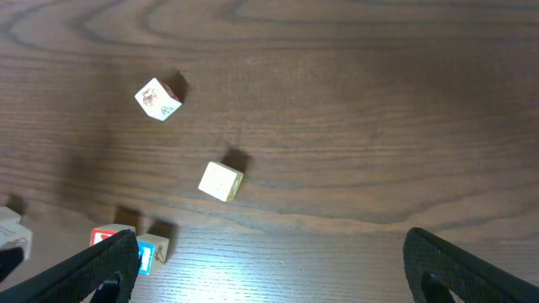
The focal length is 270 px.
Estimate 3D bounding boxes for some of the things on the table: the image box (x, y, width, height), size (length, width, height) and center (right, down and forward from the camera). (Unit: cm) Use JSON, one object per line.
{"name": "white cube", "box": [199, 162, 44, 40], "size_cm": [3.4, 3.2, 3.0], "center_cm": [-4.6, 3.0, 27.7]}
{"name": "white cube", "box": [135, 78, 47, 43], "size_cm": [3.3, 3.2, 3.0], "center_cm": [-11.8, -5.6, 29.7]}

